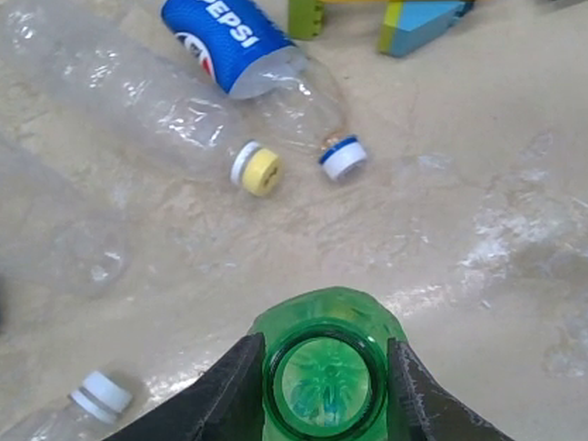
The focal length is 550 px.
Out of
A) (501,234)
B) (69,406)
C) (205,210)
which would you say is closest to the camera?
(69,406)

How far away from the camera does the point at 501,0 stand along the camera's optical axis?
419mm

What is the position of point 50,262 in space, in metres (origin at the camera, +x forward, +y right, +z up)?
(0.347, -0.146, -0.026)

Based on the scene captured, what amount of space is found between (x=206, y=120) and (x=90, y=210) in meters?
0.109

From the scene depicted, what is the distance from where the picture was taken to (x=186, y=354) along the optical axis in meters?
0.365

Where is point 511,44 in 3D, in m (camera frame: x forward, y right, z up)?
(0.407, 0.164, 0.133)

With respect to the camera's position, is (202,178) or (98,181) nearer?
(202,178)

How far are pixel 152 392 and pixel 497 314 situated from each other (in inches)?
9.06

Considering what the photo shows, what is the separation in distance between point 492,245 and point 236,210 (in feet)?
0.587

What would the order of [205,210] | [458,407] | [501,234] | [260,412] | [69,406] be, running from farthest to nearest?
[205,210]
[501,234]
[69,406]
[260,412]
[458,407]

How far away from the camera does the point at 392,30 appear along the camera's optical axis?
384mm

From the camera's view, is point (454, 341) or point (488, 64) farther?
point (488, 64)

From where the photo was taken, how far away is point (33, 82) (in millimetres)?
436

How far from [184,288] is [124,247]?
0.171 feet

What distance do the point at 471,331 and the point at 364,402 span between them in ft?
0.794

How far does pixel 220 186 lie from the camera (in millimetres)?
399

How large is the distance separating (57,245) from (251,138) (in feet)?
0.442

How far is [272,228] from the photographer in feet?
1.262

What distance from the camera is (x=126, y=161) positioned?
0.414m

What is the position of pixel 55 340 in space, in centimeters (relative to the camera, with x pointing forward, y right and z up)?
(37.9, -15.8, -8.0)

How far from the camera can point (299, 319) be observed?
139mm

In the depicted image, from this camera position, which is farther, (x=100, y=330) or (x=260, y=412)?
(x=100, y=330)

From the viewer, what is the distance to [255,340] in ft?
0.448
